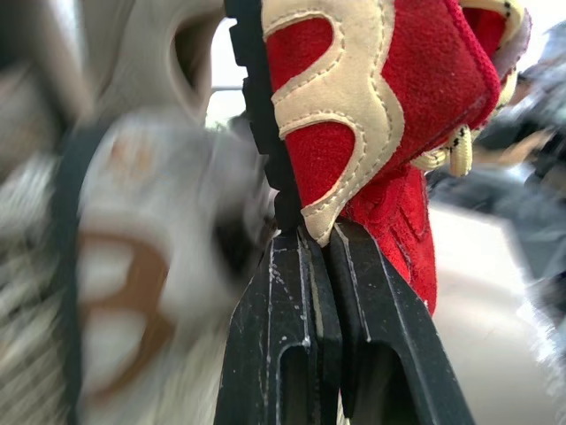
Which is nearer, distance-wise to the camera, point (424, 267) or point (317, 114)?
point (317, 114)

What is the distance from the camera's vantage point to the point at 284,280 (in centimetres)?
6.7

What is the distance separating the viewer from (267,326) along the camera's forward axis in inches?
2.32

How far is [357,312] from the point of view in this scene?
61 millimetres

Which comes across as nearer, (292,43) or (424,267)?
(292,43)

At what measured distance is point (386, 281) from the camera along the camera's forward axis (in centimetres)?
6.6

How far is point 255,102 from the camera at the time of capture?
0.091 metres

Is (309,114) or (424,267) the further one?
(424,267)

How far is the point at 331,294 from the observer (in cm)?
6.6

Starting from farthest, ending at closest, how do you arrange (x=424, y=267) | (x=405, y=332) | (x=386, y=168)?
(x=424, y=267) > (x=386, y=168) > (x=405, y=332)

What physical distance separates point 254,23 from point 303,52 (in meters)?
0.017

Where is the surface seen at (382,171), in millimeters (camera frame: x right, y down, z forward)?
(22, -9, 81)

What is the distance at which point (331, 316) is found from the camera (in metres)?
0.062

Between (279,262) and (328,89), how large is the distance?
0.038m

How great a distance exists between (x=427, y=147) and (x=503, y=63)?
0.083ft

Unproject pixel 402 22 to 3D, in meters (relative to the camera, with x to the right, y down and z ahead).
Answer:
(0.023, -0.037, 0.069)

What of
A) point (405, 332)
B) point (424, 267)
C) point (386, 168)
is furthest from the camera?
point (424, 267)

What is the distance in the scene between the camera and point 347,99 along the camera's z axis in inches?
2.92

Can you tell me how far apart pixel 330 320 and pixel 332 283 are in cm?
1.0

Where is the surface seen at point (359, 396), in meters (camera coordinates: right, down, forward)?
(0.013, 0.033, 0.061)

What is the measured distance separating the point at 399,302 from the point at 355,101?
0.041 metres

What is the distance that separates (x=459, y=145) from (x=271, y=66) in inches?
1.99

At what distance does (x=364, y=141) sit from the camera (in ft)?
0.246
